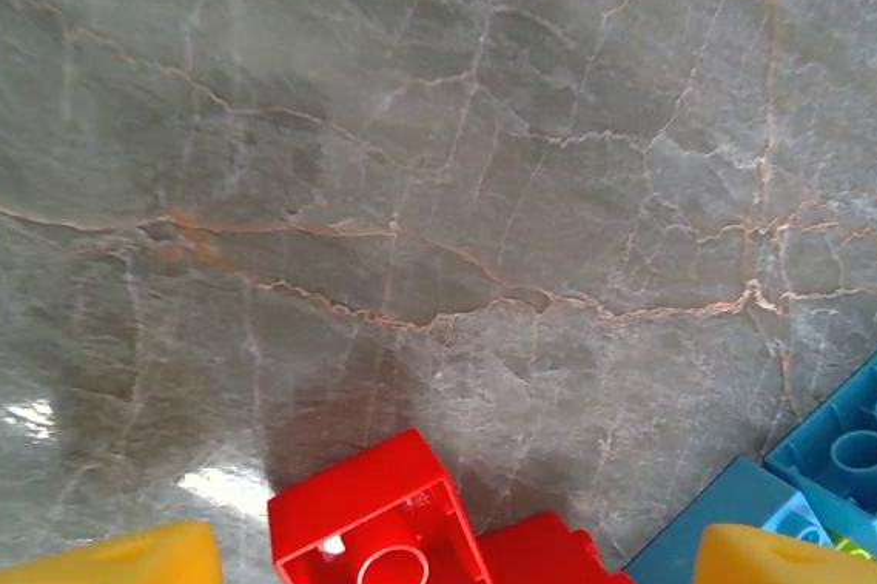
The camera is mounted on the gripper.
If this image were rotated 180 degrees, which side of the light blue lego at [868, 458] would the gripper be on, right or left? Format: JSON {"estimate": "right"}
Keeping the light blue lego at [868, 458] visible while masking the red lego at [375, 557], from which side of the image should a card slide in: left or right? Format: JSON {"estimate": "left"}
